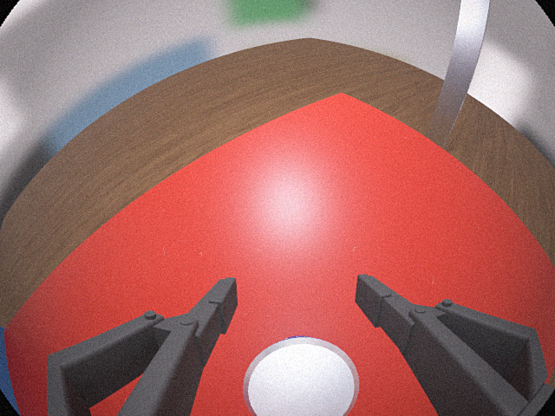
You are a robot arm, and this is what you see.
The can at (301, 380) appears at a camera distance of 83 millimetres.
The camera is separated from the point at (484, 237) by 226 millimetres.
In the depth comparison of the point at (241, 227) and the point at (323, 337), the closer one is the point at (323, 337).
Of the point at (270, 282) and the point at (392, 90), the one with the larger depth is the point at (392, 90).
